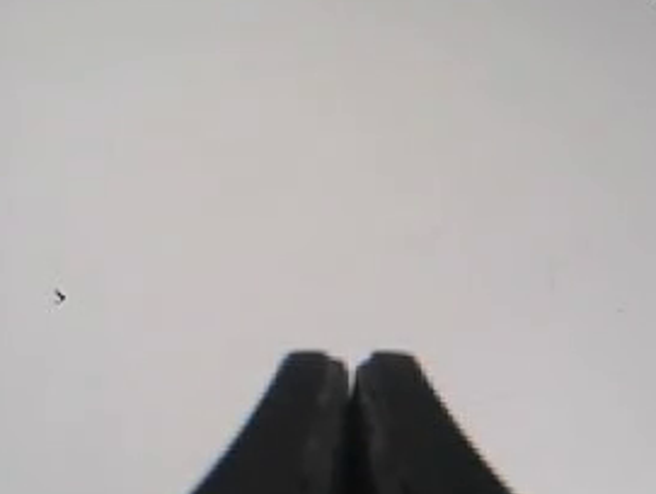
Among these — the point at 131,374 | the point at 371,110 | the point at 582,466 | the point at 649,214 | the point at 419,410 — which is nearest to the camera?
the point at 419,410

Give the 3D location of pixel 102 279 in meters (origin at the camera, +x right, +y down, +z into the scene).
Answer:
(-0.083, 0.012, 0.441)

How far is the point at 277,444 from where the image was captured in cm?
9.5

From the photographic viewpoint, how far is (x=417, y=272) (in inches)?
17.19

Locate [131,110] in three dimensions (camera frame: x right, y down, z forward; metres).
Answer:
(-0.089, -0.062, 0.537)

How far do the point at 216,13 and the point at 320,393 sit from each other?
0.526 meters

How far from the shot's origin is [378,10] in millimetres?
605

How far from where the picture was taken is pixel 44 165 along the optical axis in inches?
19.84

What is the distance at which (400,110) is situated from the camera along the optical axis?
0.527 metres

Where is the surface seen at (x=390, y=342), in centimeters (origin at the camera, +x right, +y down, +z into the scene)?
(2.1, 3.2, 40.7)

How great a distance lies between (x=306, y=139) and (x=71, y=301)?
13.2 cm

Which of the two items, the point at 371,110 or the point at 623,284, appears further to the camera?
the point at 371,110

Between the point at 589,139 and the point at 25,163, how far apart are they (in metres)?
0.239

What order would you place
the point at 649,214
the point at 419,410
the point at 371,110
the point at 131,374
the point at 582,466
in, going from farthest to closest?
1. the point at 371,110
2. the point at 649,214
3. the point at 131,374
4. the point at 582,466
5. the point at 419,410

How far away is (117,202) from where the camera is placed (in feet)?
1.578

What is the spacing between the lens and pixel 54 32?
60.1cm

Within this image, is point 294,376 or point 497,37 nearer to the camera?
point 294,376

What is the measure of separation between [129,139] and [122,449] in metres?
0.180

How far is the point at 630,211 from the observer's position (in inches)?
18.10

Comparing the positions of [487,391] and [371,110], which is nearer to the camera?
[487,391]

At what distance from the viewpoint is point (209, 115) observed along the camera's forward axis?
20.88 inches

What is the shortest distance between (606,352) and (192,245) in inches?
6.25

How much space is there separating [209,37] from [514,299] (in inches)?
9.60
